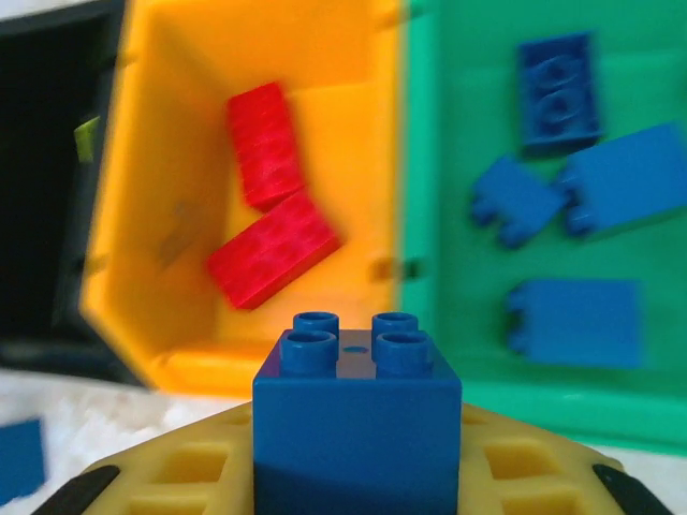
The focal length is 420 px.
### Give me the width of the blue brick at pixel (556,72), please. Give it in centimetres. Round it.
roughly 3 centimetres

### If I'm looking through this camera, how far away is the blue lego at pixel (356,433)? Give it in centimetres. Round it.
Around 6 centimetres.

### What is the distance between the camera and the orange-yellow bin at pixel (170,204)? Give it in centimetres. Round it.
Roughly 19 centimetres.

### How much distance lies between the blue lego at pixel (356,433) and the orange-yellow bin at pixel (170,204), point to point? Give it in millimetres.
Just about 164 millimetres.

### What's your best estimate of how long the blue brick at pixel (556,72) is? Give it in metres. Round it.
0.05 metres.

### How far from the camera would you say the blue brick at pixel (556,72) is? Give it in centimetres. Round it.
18 centimetres.

